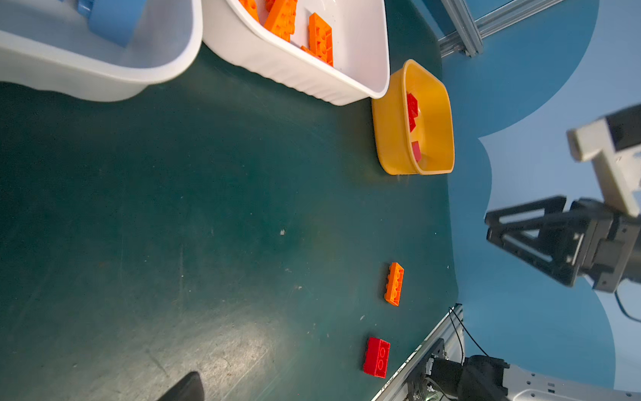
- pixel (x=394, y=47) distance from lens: 20.3 in
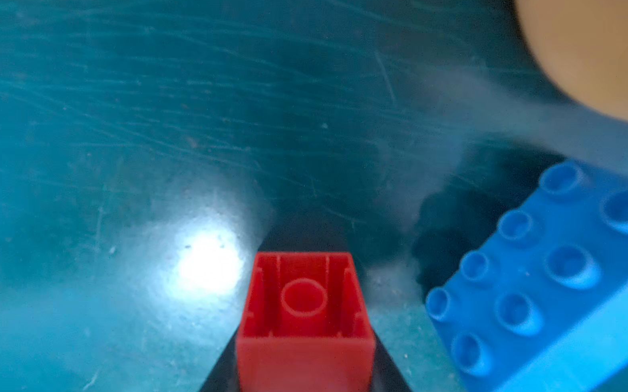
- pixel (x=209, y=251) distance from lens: 3.5 in
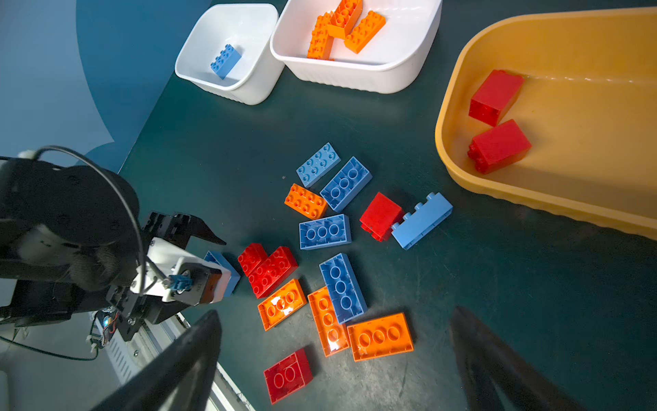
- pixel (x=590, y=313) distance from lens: 7.8 in
